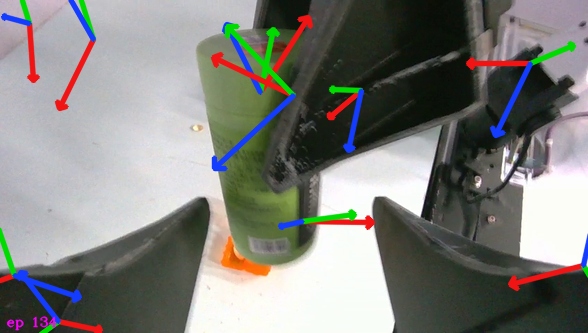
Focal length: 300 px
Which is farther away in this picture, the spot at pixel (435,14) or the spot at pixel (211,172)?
the spot at pixel (211,172)
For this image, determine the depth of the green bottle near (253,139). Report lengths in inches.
4.3 inches
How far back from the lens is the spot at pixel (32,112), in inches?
17.5 inches
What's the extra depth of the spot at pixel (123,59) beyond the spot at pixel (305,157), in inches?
15.3 inches
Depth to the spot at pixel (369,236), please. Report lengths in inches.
15.4 inches
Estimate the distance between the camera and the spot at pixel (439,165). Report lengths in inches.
17.4 inches
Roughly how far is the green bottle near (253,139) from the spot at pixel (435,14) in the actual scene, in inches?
2.7 inches
